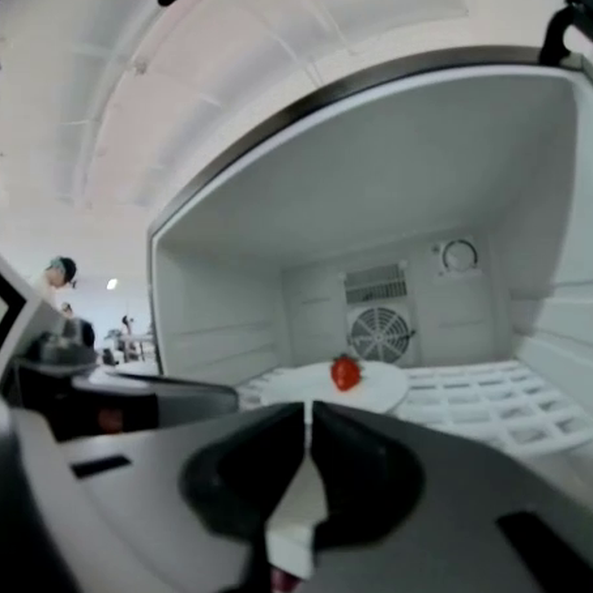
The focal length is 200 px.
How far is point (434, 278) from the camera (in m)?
0.23
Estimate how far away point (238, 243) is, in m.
0.22
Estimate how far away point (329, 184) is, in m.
0.14
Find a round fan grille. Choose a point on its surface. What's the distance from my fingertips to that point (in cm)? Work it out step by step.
Where the fingertips would meet: at (293, 401), depth ≈ 10.7 cm
Round fan grille: at (378, 333), depth ≈ 26.0 cm
Ahead = object depth - fingertip depth = 26.0 - 10.7 = 15.3 cm
Right of the fingertips ≈ 10.6 cm
Down from the fingertips ≈ -1.8 cm
Total distance = √(ahead² + right² + down²) = √(15.3² + 10.6² + (-1.8)²) = 18.7 cm
